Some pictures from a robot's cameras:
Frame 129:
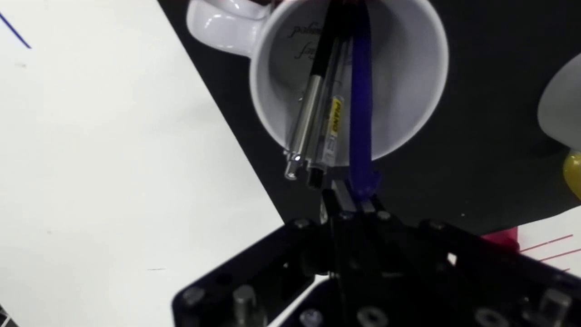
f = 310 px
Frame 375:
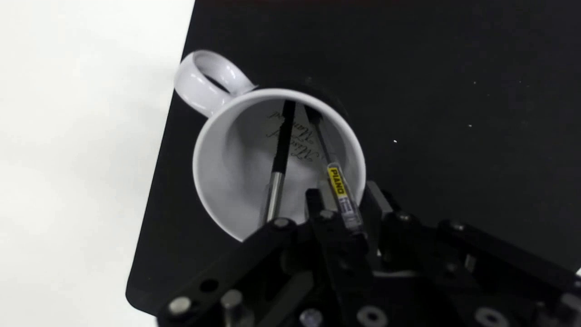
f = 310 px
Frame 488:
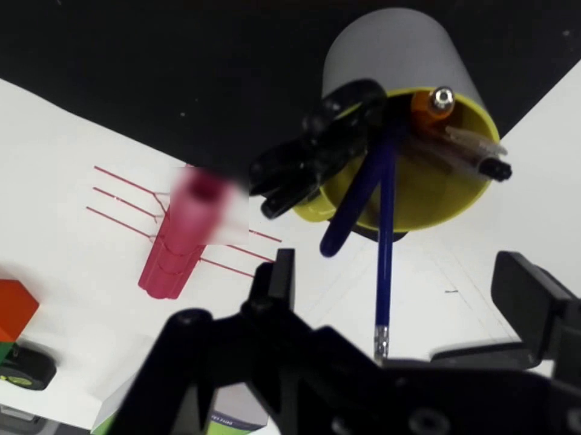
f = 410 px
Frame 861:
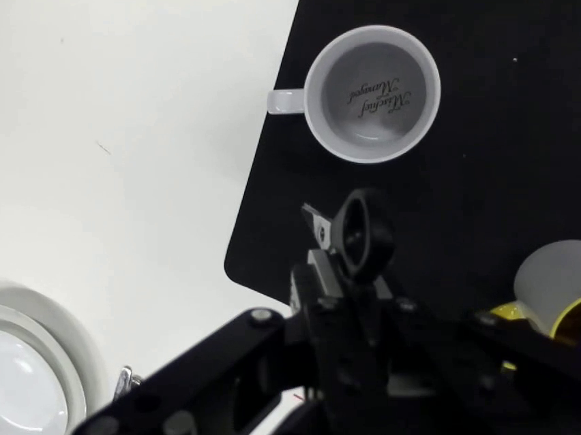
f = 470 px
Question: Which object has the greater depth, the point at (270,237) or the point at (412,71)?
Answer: the point at (270,237)

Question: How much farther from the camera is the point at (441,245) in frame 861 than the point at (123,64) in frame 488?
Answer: 15.4 cm

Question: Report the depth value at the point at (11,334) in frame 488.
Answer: about 47.0 cm

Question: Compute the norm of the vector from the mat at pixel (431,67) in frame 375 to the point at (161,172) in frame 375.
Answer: about 23.7 cm

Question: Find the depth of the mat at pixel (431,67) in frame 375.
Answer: about 22.5 cm

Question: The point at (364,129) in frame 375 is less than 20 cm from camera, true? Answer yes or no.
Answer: no

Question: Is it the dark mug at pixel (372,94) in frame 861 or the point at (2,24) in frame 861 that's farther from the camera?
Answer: the point at (2,24) in frame 861

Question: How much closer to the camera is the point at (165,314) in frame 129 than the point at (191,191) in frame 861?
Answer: 6.8 cm

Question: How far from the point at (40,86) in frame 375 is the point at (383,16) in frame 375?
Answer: about 28.3 cm

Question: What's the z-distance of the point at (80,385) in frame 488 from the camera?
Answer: about 66.7 cm

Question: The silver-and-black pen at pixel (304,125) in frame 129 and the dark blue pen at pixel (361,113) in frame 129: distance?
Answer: about 2.8 cm

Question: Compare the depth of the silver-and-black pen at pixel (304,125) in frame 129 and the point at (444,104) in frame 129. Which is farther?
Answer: the point at (444,104) in frame 129

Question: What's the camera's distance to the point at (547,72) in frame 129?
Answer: about 24.0 cm

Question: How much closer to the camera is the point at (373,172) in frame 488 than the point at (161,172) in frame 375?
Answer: 10.3 cm

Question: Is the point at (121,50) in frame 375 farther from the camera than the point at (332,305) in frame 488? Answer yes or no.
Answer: no

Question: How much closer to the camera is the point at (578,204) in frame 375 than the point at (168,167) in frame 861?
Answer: 22.5 cm

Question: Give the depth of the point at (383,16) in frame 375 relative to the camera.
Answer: about 21.7 cm

